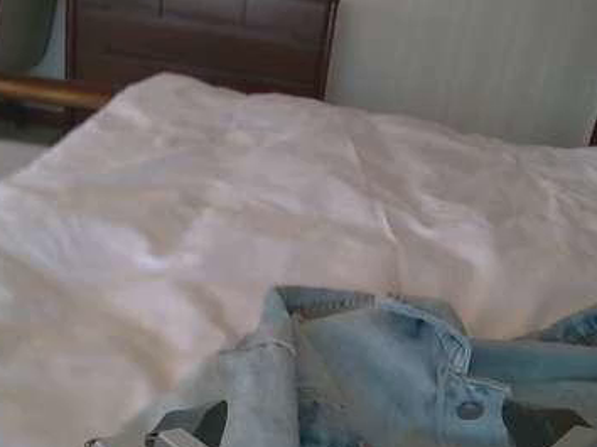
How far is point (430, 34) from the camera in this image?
356.1cm

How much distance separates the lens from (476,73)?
3.637 metres

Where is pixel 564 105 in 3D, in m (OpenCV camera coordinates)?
(1.496, -0.663, 3.708)

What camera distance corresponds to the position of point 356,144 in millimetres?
1243

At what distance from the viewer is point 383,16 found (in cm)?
352.1

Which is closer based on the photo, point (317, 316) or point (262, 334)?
point (262, 334)

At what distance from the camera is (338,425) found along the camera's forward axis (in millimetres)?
321

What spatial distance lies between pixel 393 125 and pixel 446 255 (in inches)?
30.39

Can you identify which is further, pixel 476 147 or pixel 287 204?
pixel 476 147

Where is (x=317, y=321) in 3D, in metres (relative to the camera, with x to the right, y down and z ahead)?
(0.013, 0.065, 0.436)

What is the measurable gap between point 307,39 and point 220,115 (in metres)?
1.878

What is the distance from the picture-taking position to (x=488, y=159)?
139.5 centimetres

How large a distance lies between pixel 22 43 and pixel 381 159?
95.04 inches

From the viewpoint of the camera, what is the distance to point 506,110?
3708mm

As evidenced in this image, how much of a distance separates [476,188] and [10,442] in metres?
0.898

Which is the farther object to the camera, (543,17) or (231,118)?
(543,17)

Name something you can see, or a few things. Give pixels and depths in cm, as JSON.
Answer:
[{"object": "denim", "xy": [429, 375], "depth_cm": 42.3}]

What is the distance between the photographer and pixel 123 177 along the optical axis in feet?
2.745
